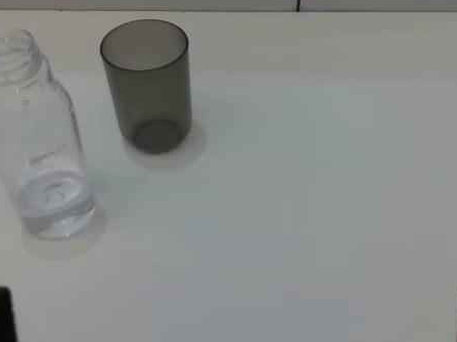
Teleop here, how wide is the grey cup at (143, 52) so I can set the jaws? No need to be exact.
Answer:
6 centimetres
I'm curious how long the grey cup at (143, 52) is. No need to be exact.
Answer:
11 centimetres
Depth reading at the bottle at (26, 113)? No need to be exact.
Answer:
38 centimetres
